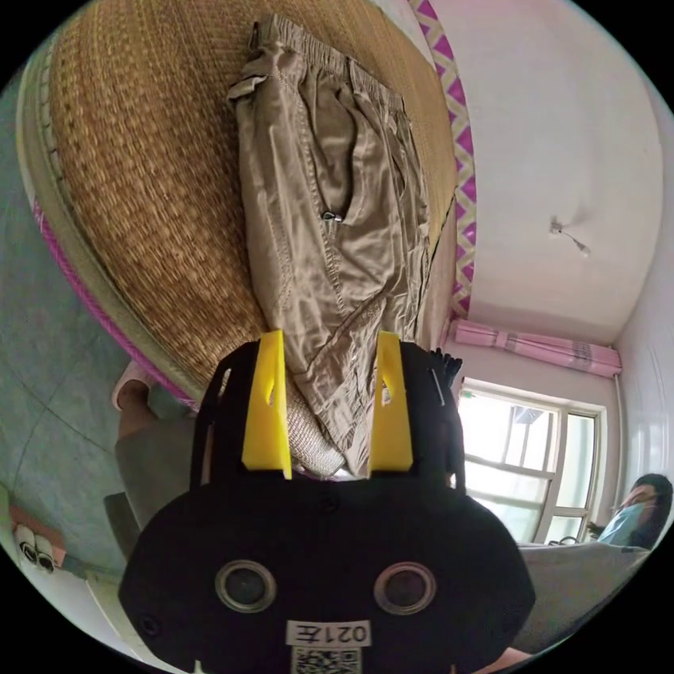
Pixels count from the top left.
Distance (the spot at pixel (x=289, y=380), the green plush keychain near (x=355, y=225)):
green plush keychain not visible
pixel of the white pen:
no white pen visible
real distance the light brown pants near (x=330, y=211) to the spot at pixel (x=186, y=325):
0.16 m
